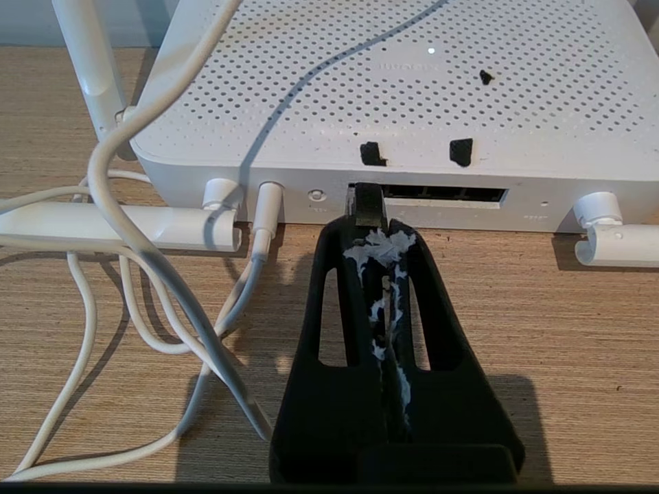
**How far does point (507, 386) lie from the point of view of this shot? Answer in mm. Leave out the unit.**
144

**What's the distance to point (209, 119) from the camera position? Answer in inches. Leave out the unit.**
6.3

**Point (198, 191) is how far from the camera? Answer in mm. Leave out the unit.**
162

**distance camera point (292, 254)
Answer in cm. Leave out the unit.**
17.2

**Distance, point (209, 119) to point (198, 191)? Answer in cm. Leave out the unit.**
2.6

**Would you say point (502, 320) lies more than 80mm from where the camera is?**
yes

